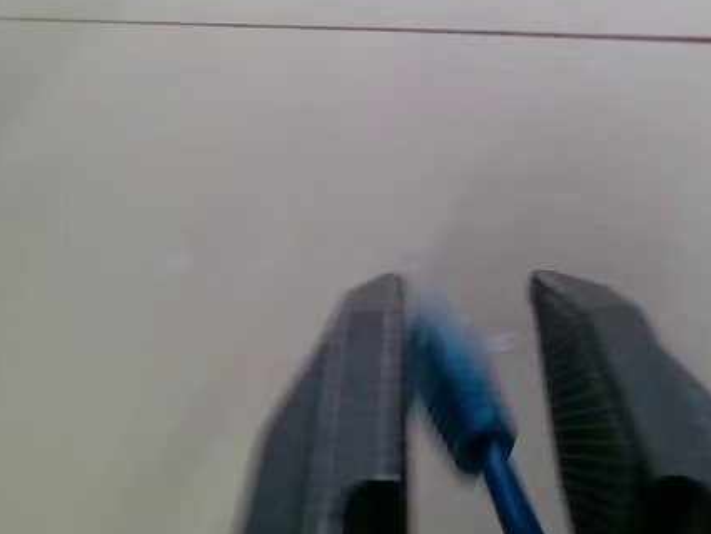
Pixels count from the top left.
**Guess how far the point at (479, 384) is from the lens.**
I'd say 9.6 centimetres.

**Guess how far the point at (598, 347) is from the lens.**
I'd say 7.1 centimetres.

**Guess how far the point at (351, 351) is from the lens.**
I'd say 7.4 centimetres.

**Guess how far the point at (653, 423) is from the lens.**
I'd say 6.2 centimetres.

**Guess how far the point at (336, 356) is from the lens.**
I'd say 7.4 centimetres.

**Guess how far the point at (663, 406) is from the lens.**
I'd say 6.4 centimetres.

